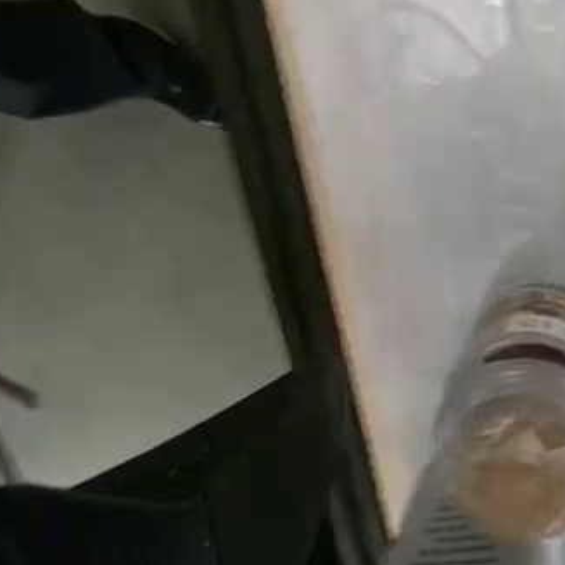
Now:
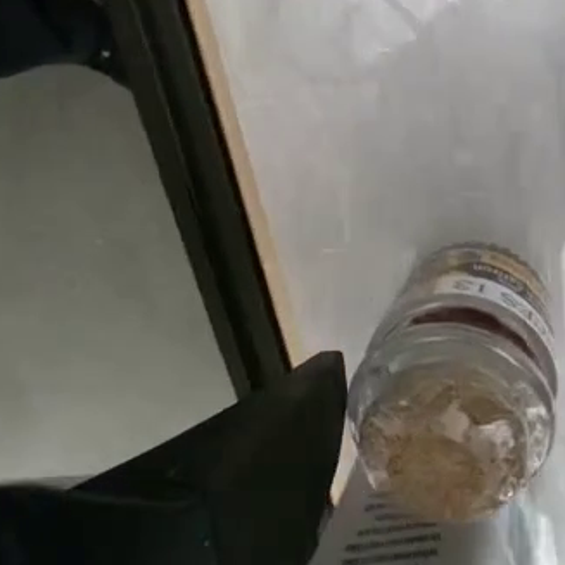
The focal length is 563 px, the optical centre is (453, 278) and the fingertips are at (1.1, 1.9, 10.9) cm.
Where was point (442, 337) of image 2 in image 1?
[516, 372]
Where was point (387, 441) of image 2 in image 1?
[472, 467]
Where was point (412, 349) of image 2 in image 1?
[489, 383]
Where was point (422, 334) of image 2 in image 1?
[498, 369]
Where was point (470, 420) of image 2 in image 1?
[545, 446]
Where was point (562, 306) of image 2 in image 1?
out of view
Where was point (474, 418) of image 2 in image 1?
[548, 444]
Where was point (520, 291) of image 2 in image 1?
out of view
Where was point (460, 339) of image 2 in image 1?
[532, 373]
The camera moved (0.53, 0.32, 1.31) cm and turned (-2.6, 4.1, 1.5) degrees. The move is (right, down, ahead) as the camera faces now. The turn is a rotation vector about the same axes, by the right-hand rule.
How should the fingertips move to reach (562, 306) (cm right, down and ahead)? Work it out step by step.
Match in image 1: out of view, so can't triangulate
Depth ≈ 15.1 cm
Right of the camera = (x - centre x) * depth / focal length = (562 - 453) * 15.1 / 563 = 2.9 cm
Down from the camera = (y - centre y) * depth / focal length = (306 - 278) * 15.1 / 563 = 0.8 cm
Offset = (right, down, depth) - fingertips = (2.9, 0.8, 15.1) - (1.1, 1.9, 10.9) = (1.8, -1.1, 4.2) cm
Between the fingers? no
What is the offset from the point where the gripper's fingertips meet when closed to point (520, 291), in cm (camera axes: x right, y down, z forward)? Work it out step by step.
Match in image 1: out of view, so can't triangulate
Depth ≈ 12.6 cm
Right of the camera = (x - centre x) * depth / focal length = (520 - 453) * 12.6 / 563 = 1.5 cm
Down from the camera = (y - centre y) * depth / focal length = (291 - 278) * 12.6 / 563 = 0.3 cm
Offset = (right, down, depth) - fingertips = (1.5, 0.3, 12.6) - (1.1, 1.9, 10.9) = (0.4, -1.6, 1.7) cm
Between the fingers? no
